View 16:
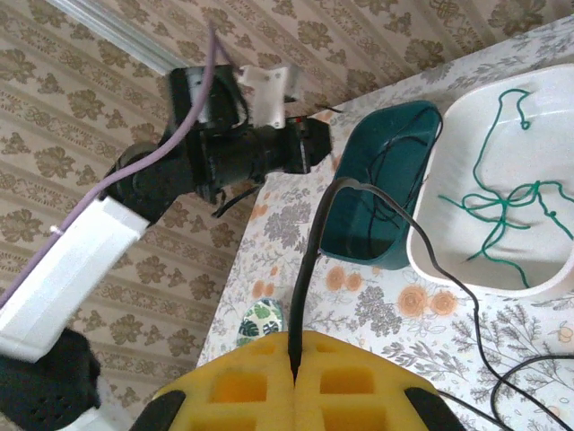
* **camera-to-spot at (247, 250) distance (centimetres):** 82.1
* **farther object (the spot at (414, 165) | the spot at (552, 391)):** spot at (414, 165)
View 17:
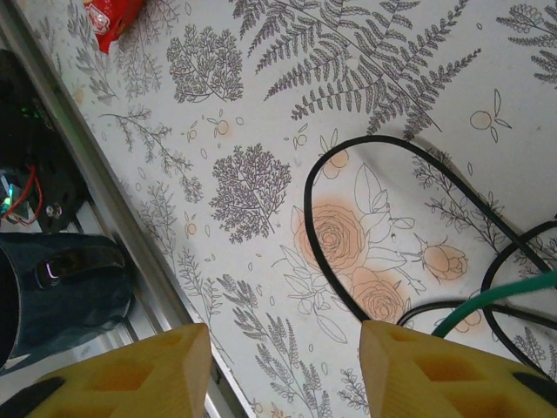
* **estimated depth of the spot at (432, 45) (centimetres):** 15.6
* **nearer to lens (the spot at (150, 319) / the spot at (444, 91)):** spot at (444, 91)
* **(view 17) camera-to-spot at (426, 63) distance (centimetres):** 15.8
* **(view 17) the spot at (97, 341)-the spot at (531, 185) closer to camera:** spot at (531, 185)
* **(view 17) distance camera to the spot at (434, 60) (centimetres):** 15.6
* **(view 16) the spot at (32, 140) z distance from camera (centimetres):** 69.2
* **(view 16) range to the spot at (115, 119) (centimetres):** 78.1
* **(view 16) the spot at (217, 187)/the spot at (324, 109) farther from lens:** spot at (324, 109)
